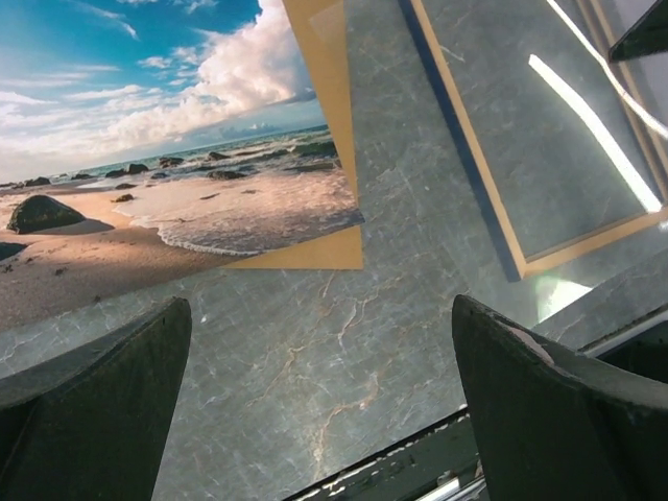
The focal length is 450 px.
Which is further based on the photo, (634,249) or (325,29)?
(634,249)

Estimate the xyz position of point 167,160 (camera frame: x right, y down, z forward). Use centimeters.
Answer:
(-14.4, -7.8, 38.7)

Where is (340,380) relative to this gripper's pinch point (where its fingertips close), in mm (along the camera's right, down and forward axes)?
(11, 98, 257)

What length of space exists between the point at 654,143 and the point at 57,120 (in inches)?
29.91

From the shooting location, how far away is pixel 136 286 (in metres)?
0.35

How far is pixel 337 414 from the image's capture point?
1.307 ft

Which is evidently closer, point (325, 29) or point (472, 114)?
point (325, 29)

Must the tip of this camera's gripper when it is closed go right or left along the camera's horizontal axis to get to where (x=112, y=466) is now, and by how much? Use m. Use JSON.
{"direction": "left", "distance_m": 0.042}

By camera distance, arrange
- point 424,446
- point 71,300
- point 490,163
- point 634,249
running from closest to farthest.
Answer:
1. point 71,300
2. point 424,446
3. point 490,163
4. point 634,249

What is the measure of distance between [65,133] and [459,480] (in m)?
0.47

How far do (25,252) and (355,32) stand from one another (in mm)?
390

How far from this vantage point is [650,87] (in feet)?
2.28

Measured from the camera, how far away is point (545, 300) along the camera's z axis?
0.52 meters

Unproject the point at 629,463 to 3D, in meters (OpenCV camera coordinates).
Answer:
(0.041, 0.030, 0.063)

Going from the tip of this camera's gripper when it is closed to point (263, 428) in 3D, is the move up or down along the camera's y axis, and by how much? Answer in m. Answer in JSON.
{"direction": "down", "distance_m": 0.129}

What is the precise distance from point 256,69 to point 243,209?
0.14m

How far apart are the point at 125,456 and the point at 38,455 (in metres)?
0.03

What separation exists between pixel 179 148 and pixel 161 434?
0.32m

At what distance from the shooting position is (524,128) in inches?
22.33

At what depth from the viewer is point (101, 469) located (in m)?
0.09

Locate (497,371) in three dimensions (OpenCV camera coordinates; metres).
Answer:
(0.039, 0.029, 0.110)

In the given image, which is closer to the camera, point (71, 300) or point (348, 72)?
point (71, 300)

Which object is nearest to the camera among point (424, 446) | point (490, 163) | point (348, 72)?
point (424, 446)

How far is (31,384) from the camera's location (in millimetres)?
79

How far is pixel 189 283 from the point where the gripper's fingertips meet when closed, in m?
0.26

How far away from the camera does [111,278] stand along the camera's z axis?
0.35 metres

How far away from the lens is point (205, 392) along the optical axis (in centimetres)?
36.1
